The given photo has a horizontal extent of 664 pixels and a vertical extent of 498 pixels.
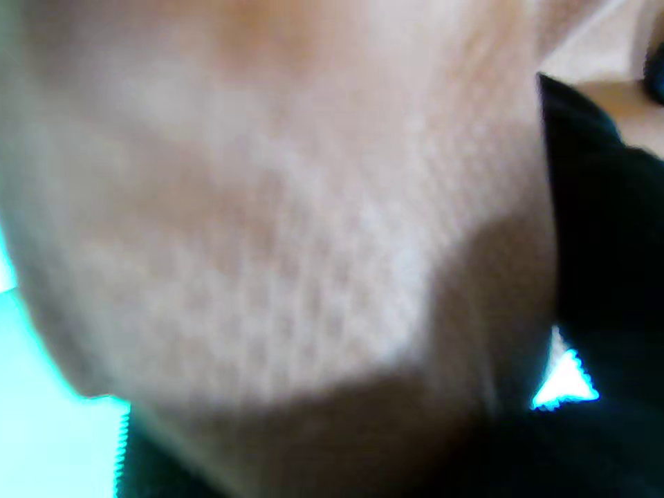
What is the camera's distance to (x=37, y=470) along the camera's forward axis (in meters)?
0.257

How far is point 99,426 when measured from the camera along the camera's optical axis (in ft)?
0.921

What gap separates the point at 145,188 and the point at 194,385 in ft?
0.097

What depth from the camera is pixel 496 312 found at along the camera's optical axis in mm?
61

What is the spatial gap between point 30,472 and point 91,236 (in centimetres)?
29.4

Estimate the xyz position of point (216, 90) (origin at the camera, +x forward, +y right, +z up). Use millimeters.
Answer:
(55, -16, 23)

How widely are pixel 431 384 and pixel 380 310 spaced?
1.5cm

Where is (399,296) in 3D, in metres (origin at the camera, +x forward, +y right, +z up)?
(0.056, 0.010, -0.007)

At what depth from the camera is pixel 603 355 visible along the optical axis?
0.057 m

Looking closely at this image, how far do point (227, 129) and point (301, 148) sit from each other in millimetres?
11

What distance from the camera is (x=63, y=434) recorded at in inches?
10.63

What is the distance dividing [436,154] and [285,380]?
41mm

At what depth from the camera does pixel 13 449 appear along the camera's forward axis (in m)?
0.255

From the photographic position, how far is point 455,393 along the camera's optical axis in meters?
0.058

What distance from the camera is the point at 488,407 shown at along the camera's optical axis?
6.0 centimetres

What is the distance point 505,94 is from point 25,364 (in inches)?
13.15

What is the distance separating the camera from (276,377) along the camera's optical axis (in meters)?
0.057

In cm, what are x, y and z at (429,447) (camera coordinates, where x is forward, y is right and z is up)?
(5.8, 1.5, -3.1)
